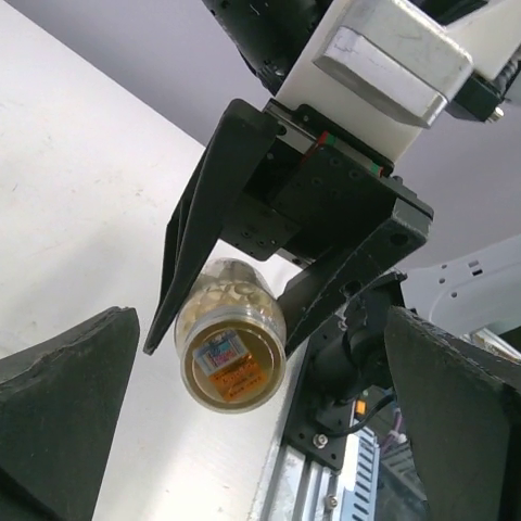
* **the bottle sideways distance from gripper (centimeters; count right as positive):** -1.0
